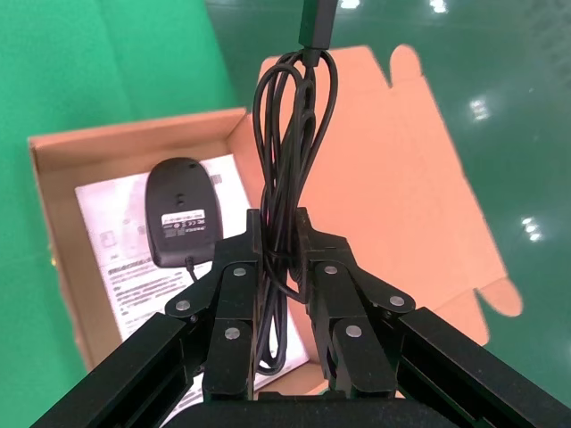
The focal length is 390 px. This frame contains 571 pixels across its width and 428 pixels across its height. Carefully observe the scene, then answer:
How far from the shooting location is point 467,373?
0.270 feet

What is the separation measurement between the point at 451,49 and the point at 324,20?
489 mm

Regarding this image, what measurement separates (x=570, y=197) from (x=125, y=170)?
0.59 meters

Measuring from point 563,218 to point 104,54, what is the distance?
1.941ft

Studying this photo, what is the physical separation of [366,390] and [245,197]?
0.948 ft

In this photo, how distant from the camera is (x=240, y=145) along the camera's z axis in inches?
13.61

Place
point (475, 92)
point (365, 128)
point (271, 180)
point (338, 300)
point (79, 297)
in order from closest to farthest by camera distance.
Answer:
point (338, 300) → point (271, 180) → point (79, 297) → point (365, 128) → point (475, 92)

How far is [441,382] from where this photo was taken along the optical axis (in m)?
0.09

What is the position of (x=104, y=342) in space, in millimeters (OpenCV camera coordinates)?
(-134, 96, 277)

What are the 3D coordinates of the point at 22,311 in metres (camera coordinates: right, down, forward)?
(-0.188, 0.070, 0.260)

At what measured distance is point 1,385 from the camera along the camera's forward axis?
243 millimetres

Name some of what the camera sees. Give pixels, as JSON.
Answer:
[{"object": "looped mouse cord", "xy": [292, 134]}]

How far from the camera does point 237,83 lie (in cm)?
40.4

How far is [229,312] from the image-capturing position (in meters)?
0.10

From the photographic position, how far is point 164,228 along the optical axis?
287 mm

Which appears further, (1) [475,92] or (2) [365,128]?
(1) [475,92]

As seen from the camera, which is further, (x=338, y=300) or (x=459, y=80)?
(x=459, y=80)

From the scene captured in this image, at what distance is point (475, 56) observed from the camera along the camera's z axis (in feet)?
1.86
